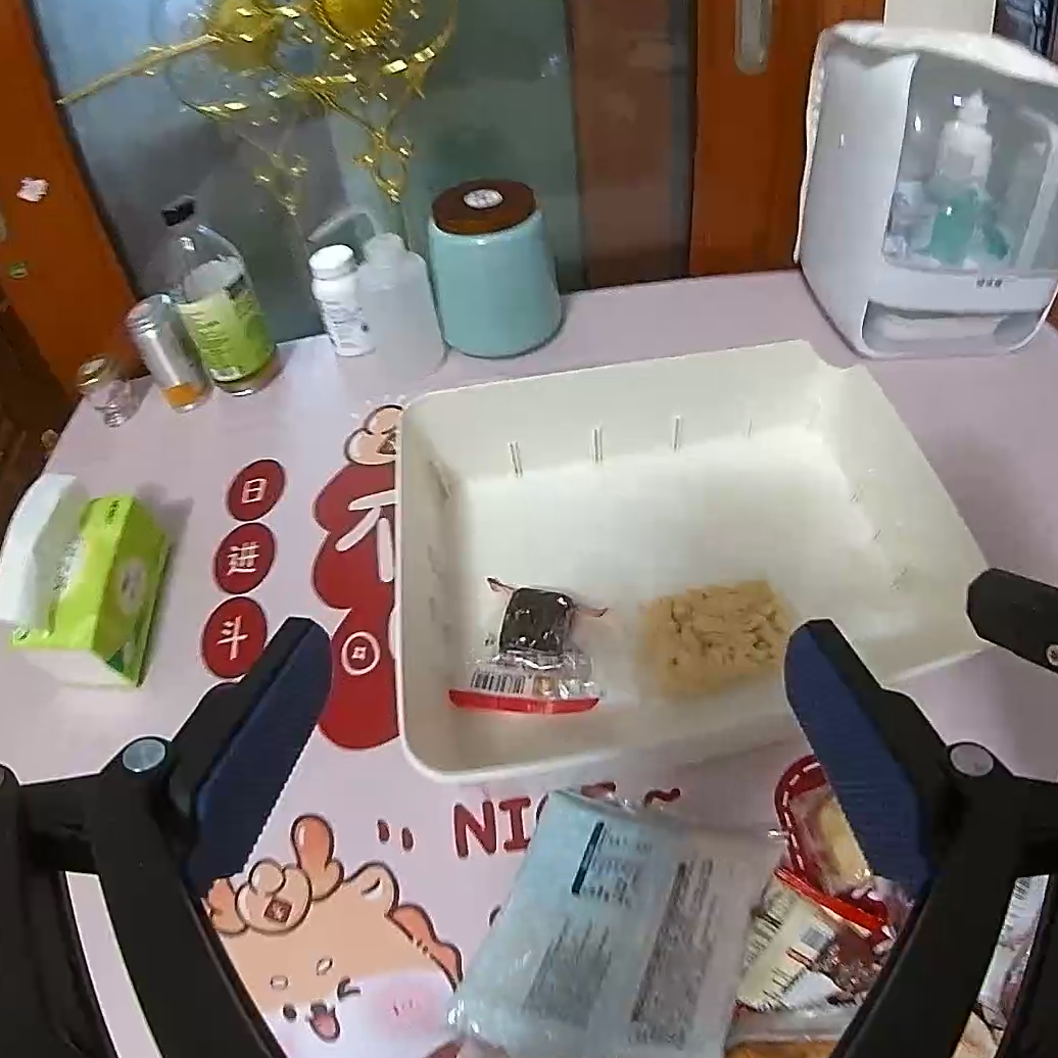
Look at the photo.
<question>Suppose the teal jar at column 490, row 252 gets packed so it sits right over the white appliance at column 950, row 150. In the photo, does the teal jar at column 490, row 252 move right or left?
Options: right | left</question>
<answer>right</answer>
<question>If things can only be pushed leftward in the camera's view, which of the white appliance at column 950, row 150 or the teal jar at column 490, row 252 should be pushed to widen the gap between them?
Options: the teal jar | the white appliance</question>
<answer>the teal jar</answer>
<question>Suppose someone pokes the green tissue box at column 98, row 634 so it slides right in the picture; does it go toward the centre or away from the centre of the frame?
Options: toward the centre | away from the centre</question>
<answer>toward the centre</answer>
